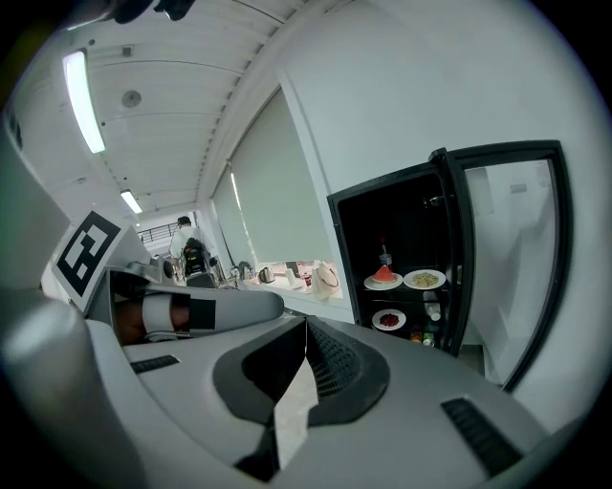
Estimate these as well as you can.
Looking through the camera, pixel [231, 156] is about 6.8 feet away.
Looking through the camera, pixel [425, 270] is about 1.5 feet away.
Looking through the camera, pixel [311, 127] is about 2.7 feet away.
Looking through the camera, pixel [265, 186] is about 5.3 feet away.
Looking through the camera, pixel [287, 201] is about 4.7 feet away.
Looking through the camera, pixel [362, 137] is about 2.1 feet away.
Measured from the camera, pixel [255, 199] is 6.0 feet away.
